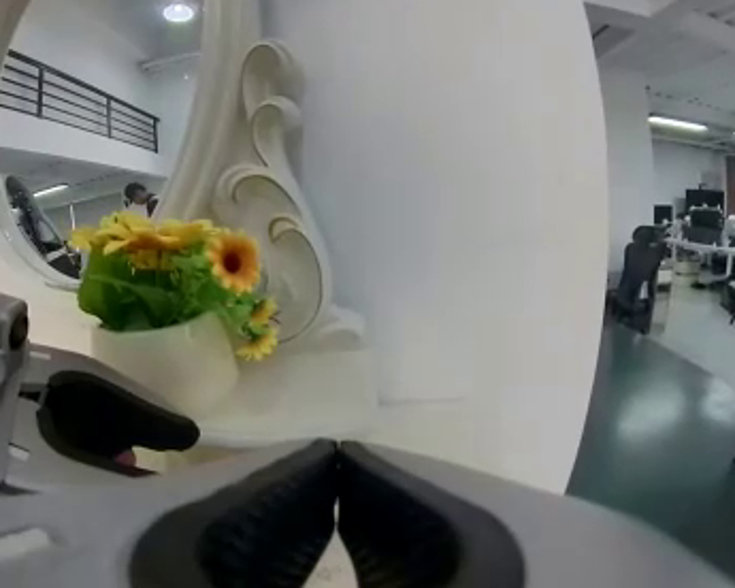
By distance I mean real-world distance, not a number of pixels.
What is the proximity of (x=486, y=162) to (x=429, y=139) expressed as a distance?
0.220ft

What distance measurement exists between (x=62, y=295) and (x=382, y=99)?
18.01 inches

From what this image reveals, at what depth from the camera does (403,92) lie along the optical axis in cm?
29.7

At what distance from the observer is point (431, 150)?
313mm

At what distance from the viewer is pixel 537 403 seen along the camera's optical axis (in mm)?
393

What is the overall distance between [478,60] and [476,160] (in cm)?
11.4

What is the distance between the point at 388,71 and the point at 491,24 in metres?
0.14

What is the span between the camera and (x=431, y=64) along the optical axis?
0.29 meters

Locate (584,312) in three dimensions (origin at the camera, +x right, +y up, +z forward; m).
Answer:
(0.275, -0.024, 0.371)

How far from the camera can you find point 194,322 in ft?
0.73

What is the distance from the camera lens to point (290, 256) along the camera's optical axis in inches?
12.41

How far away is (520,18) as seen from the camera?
28.7cm

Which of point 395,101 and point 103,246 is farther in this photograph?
point 395,101

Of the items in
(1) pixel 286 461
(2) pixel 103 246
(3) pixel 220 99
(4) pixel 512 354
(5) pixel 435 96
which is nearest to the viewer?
(1) pixel 286 461

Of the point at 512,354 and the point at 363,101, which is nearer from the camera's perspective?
the point at 363,101

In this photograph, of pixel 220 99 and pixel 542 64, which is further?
pixel 542 64

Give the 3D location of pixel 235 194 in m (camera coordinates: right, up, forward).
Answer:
(-0.130, 0.098, 0.293)

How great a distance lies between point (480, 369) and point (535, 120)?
0.29 metres

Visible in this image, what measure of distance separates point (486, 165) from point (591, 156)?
14.4cm

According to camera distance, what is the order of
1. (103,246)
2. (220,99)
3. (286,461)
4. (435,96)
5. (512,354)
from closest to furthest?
(286,461), (103,246), (220,99), (435,96), (512,354)

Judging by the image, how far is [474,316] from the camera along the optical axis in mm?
358

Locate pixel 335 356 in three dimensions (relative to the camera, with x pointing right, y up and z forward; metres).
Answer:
(-0.032, -0.064, 0.323)

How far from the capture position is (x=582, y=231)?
348 mm
